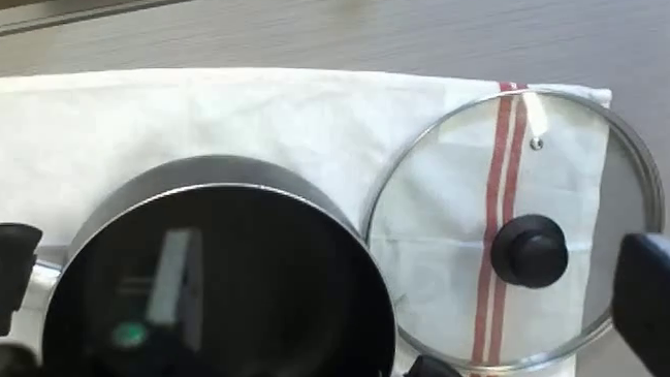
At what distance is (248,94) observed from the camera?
1.915 ft

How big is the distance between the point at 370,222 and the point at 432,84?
0.399ft

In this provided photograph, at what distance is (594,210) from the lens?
648 millimetres

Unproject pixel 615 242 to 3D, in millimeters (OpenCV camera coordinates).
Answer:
(234, 45, 663)

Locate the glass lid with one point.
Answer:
[562, 164]

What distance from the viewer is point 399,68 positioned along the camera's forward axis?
0.60m

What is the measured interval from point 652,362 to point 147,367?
0.10 meters

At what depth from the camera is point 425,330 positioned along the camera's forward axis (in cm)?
66.3

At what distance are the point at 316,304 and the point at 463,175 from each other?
0.520 feet

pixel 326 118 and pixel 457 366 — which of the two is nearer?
pixel 326 118

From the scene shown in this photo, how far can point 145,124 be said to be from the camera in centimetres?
57.6

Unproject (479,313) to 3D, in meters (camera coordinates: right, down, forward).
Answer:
(0.122, 0.107, 0.665)

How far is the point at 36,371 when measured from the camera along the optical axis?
0.10 metres

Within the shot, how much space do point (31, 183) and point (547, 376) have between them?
0.48m

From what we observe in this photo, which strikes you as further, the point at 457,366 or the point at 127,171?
the point at 457,366

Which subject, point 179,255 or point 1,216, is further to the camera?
point 1,216

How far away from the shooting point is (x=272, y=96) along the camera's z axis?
1.927 ft

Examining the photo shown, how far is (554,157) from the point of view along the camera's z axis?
62.8 cm

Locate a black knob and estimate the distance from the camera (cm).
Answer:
[533,251], 63.3 cm
